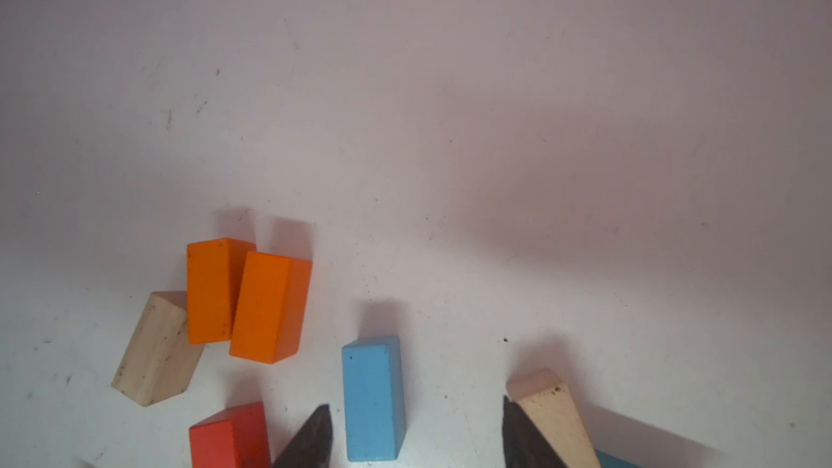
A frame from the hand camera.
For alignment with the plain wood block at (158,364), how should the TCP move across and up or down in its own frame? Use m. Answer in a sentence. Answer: The alignment correction needed for the plain wood block at (158,364) in the tool frame is 0.165 m to the left and 0.062 m down.
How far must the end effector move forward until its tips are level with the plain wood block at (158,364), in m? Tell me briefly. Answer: About 0.079 m, forward only.
